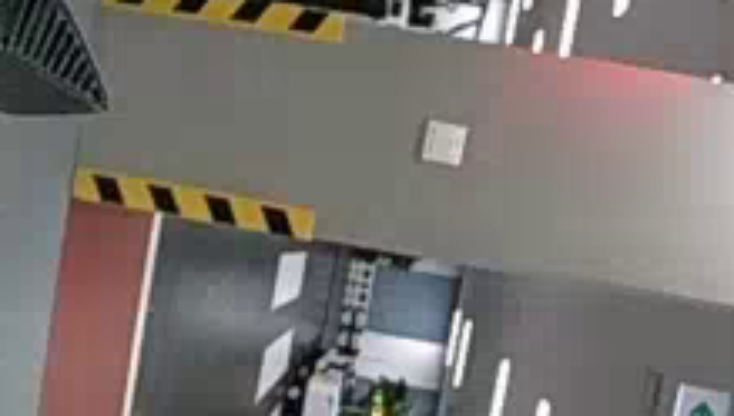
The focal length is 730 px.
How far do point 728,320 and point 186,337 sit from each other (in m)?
2.556

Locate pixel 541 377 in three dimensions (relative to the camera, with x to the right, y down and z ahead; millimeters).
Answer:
(1453, 1421, 5970)

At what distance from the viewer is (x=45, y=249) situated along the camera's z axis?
212.8cm

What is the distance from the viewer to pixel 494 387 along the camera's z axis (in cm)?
654.5

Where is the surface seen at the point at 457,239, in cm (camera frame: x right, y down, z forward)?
(27.3, 10.1, 221.2)

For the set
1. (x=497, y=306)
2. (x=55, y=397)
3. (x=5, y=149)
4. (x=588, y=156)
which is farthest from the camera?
(x=497, y=306)

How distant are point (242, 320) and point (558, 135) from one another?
292.8cm

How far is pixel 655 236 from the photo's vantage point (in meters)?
2.190

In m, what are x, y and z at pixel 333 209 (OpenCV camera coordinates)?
(-0.103, 0.009, 2.230)

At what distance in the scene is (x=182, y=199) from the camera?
2248 millimetres

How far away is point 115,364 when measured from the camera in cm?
284.6

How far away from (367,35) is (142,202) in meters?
0.861

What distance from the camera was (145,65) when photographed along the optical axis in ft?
7.440

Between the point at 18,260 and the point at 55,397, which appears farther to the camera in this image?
the point at 55,397

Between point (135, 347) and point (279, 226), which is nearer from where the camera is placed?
point (279, 226)

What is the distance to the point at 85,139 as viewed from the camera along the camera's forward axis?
7.412 feet

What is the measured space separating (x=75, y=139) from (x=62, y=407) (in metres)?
1.199

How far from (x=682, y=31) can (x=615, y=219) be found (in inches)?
113.16

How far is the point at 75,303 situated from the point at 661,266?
84.20 inches

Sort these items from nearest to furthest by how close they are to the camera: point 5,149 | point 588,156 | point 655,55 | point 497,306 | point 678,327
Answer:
point 5,149, point 588,156, point 678,327, point 655,55, point 497,306

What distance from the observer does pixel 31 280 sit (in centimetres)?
208.1

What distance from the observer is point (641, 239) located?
2191mm

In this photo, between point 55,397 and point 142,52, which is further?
point 55,397
